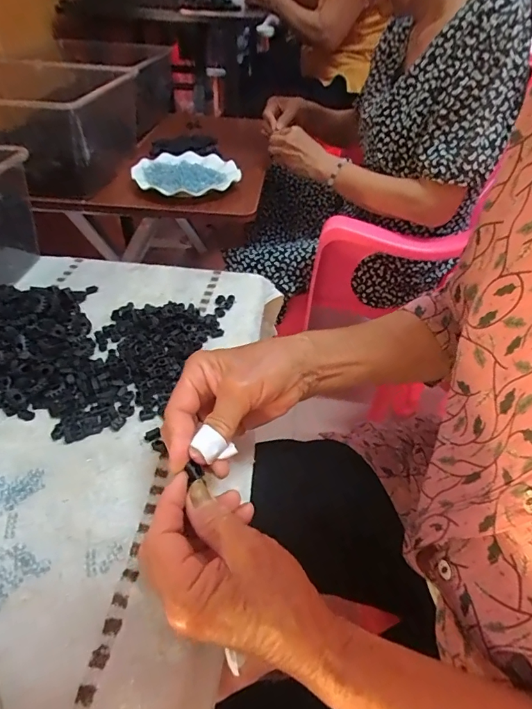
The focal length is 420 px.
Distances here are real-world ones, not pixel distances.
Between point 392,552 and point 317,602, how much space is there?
0.24 meters

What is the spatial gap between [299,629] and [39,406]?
0.31 m

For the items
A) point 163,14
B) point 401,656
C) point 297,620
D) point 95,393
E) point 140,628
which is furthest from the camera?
point 163,14

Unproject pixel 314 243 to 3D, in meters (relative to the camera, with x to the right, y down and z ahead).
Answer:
(0.098, -0.226, 0.863)

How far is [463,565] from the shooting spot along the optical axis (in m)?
0.29

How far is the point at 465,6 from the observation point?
0.62 meters

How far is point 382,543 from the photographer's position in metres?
0.45

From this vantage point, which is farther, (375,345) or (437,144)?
(437,144)

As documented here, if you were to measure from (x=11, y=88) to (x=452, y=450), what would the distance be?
3.493 ft

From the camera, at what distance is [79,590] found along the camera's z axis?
0.29 m

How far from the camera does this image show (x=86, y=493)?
1.144ft

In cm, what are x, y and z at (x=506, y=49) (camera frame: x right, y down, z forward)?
(33.1, -42.1, 58.5)

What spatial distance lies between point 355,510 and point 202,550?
231mm

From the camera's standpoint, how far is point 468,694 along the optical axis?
0.25 m

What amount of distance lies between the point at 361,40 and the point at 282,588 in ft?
4.65

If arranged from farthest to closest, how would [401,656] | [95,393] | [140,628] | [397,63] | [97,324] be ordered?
[397,63] → [97,324] → [95,393] → [140,628] → [401,656]

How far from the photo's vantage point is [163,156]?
0.79 m

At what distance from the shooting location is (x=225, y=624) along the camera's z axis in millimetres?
230

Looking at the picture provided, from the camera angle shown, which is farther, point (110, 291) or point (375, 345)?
point (110, 291)

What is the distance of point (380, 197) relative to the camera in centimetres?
75.7

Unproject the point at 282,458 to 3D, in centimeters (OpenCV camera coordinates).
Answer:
(1.9, 11.8, 48.0)

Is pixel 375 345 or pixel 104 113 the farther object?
pixel 104 113

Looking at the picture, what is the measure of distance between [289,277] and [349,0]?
0.79 metres
